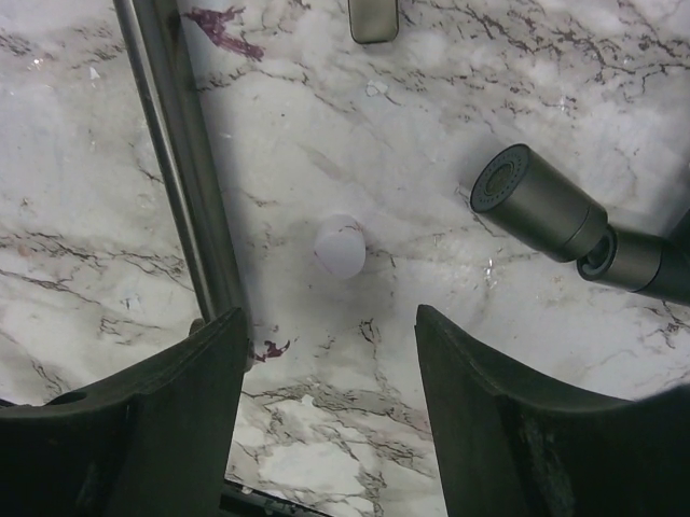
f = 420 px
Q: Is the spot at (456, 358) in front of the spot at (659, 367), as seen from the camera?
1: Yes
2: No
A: 1
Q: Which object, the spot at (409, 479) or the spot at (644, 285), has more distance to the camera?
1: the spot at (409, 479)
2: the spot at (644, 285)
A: 1
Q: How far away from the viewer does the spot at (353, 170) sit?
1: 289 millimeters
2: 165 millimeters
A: 2
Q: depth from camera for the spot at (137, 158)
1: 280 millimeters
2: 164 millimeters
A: 2
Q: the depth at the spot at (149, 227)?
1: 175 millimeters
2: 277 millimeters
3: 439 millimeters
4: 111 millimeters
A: 1
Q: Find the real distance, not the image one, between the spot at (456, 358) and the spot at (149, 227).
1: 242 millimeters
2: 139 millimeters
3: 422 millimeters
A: 2
